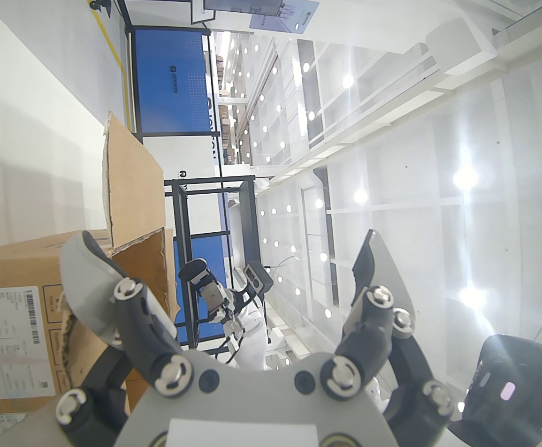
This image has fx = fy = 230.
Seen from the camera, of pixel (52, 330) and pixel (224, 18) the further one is pixel (224, 18).
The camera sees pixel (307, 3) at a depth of 284cm.
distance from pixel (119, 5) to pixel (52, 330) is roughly 392cm
